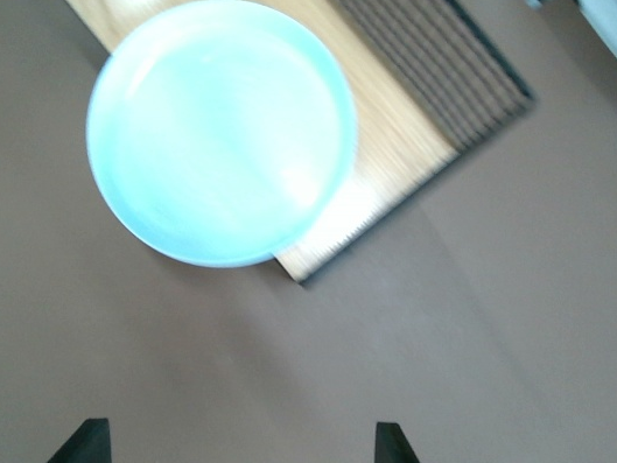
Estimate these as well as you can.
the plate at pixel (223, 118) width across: 181 mm.
